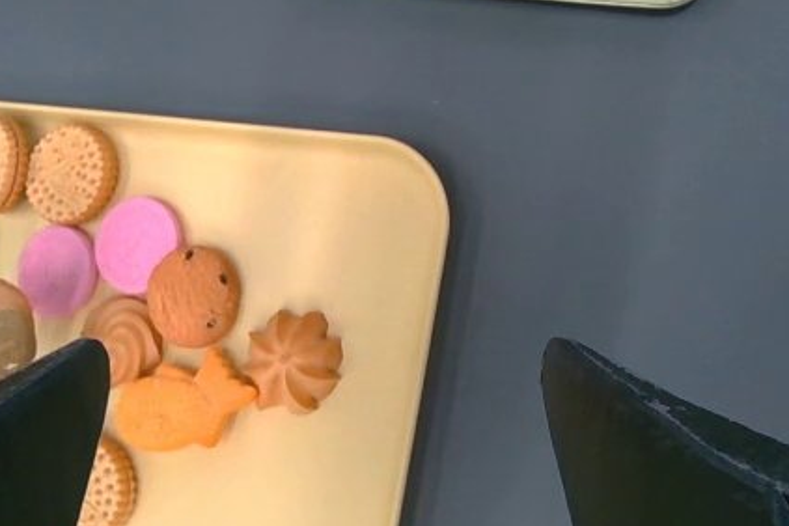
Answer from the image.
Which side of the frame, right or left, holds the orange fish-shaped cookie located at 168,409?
left

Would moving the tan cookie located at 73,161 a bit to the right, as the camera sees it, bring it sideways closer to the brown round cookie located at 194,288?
yes

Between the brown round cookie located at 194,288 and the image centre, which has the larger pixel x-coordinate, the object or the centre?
the centre

